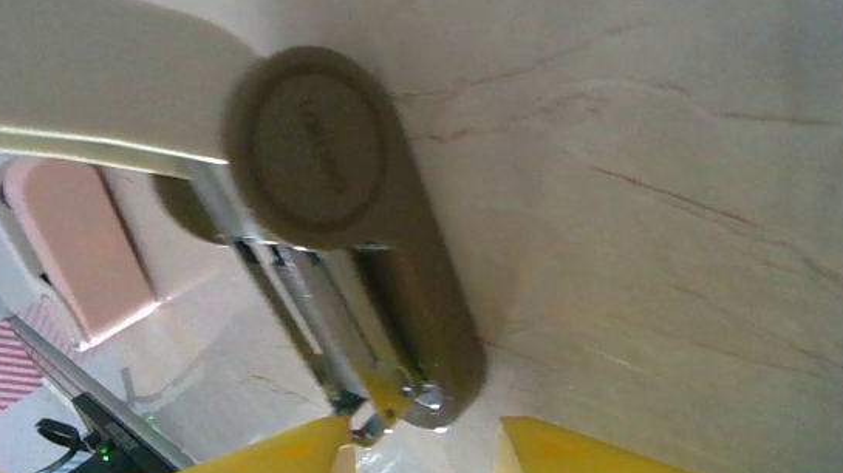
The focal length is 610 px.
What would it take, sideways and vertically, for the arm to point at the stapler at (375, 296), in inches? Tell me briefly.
Approximately 0.3 inches to the left and 0.9 inches up.

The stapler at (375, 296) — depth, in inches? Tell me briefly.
3.5 inches from the camera.

